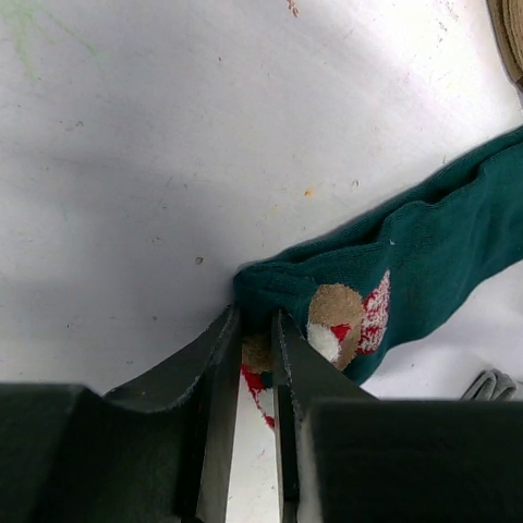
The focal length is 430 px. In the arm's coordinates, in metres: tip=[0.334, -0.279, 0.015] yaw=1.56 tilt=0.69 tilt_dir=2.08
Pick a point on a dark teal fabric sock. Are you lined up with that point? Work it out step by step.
Dark teal fabric sock: pixel (411, 260)
Spot straight below the gripper: (256, 314)
Error right in the image ≈ 0.076 m
Error up in the image ≈ -0.002 m
Image right, in the arm's axes = (cos(yaw), sin(yaw)) = (cos(1.56), sin(1.56)) = (0.011, 1.000)
Image up, in the arm's axes = (-sin(yaw), cos(yaw)) = (-1.000, 0.011)
Move = error right × image right + error up × image up = 0.076 × (0.011, 1.000) + (-0.002) × (-1.000, 0.011) = (0.003, 0.076) m
Goal = tip + move = (0.334, -0.279) + (0.003, 0.076) = (0.337, -0.203) m
Distance to move = √(0.003² + 0.076²) = 0.076 m
Lined up (within 0.02 m)? 0.076 ≥ 0.02, so no
